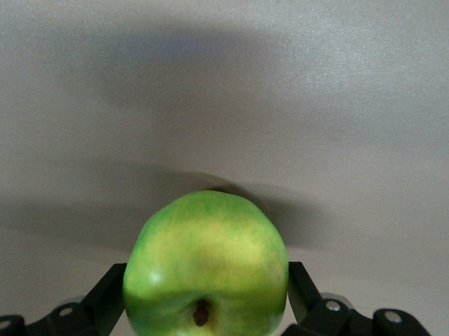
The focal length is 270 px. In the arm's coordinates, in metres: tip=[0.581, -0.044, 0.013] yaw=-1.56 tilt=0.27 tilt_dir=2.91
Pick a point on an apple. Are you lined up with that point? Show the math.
Apple: pixel (205, 270)
Where the gripper would land: (211, 249)
Error right in the image ≈ 0.005 m, after correcting for the viewing angle (in raw pixels, the point is left of the landing spot)
Error up in the image ≈ 0.039 m, after correcting for the viewing angle (in raw pixels, the point is below the landing spot)
Image right, in the arm's axes = (cos(yaw), sin(yaw)) = (cos(-1.56), sin(-1.56)) = (0.011, -1.000)
Image up, in the arm's axes = (-sin(yaw), cos(yaw)) = (1.000, 0.011)
Move = error right × image right + error up × image up = 0.005 × (0.011, -1.000) + 0.039 × (1.000, 0.011) = (0.039, -0.005) m
New position = tip + move = (0.581, -0.044) + (0.039, -0.005) = (0.620, -0.049) m
Length of the move = √(0.039² + (-0.005)²) = 0.039 m
Lined up (within 0.02 m)? 0.039 ≥ 0.02, so no
